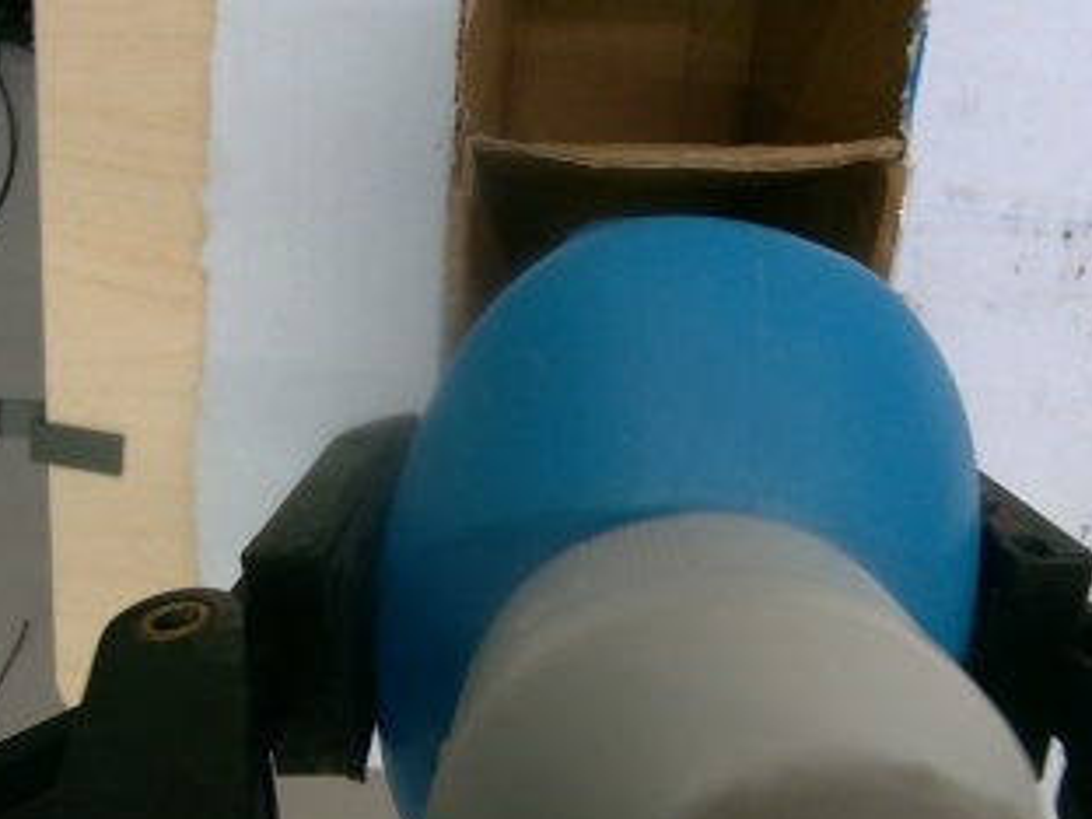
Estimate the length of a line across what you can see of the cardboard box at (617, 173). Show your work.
Actual span ≈ 9.8 cm
Opposite edges: (456, 173), (901, 173)
Span in pixels = 901 - 456 = 445 px
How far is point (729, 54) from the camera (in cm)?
30.9
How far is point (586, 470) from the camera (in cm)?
6.9
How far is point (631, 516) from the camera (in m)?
0.067
